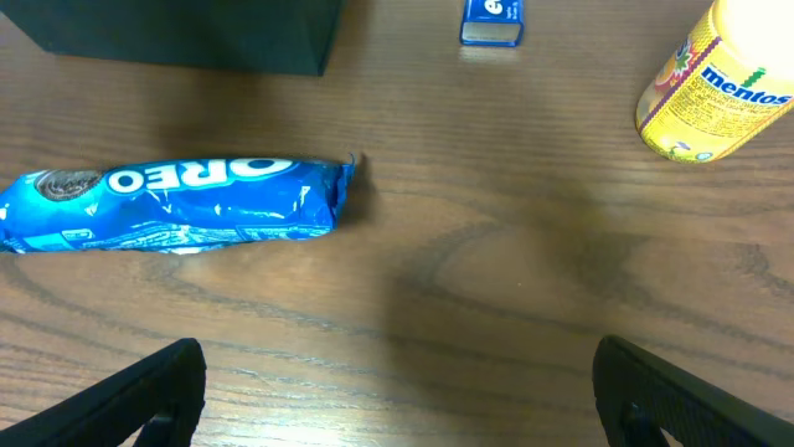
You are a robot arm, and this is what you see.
Is the blue snack packet @ (x=180, y=206) more or less of a hazard to an arm working on the right side of the view than to one on the left?
A: more B: less
Answer: B: less
If a robot asked for the item further right, in the camera's view, chose wrongly, which did it take, the blue snack packet @ (x=180, y=206) or the small blue packet @ (x=491, y=25)?
A: the small blue packet B: the blue snack packet
Answer: B: the blue snack packet
Reading the picture downward from its upper edge, which comes last, the blue snack packet @ (x=180, y=206) or the small blue packet @ (x=491, y=25)?
A: the blue snack packet B: the small blue packet
Answer: A: the blue snack packet
